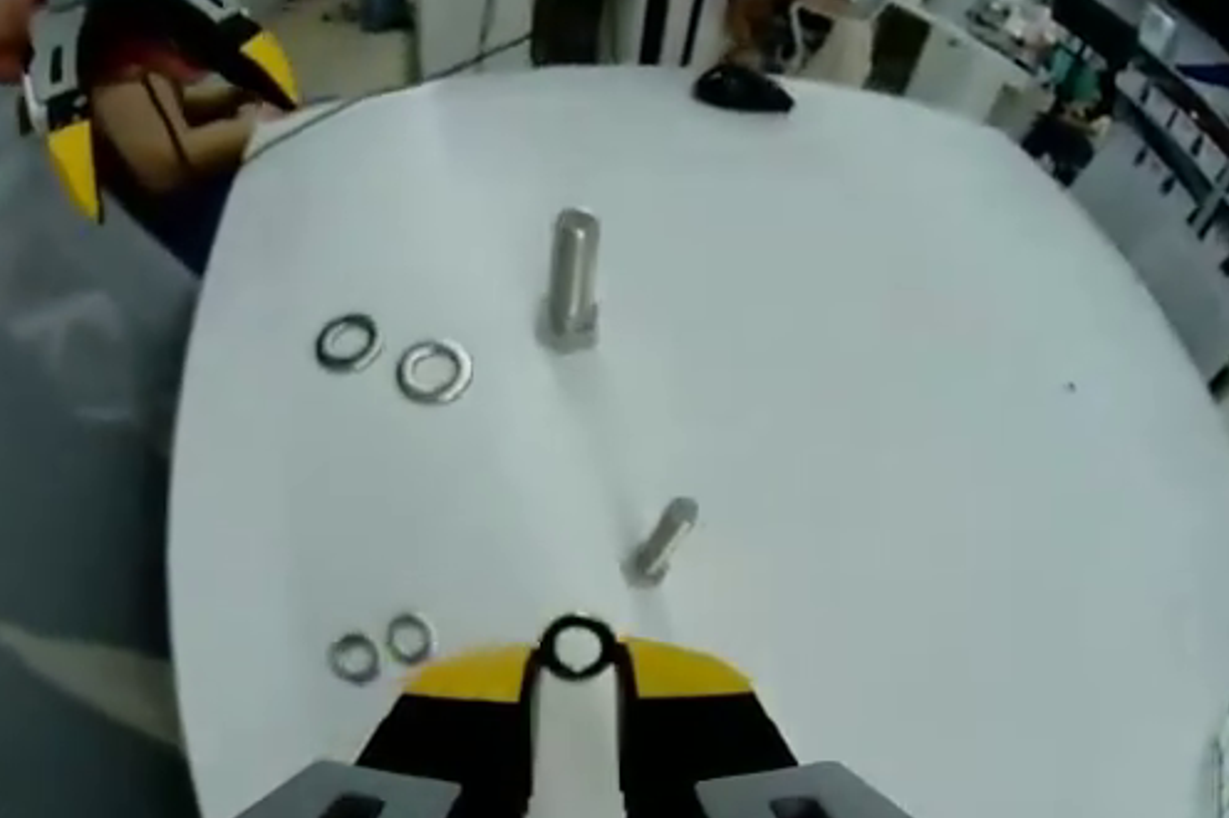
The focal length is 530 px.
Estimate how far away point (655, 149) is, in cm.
36.6
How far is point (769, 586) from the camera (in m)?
0.192
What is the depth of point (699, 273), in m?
0.288
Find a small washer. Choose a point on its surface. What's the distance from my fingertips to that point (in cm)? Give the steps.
Where the fingertips would meet: at (573, 655), depth ≈ 12.5 cm
Small washer: at (427, 392), depth ≈ 23.5 cm
Ahead = object depth − fingertip depth = 23.5 − 12.5 = 11.0 cm
Right of the fingertips ≈ -6.4 cm
Down from the fingertips ≈ -7.2 cm
Straight-line distance = √(ahead² + right² + down²) = √(11.0² + (-6.4)² + (-7.2)²) = 14.6 cm
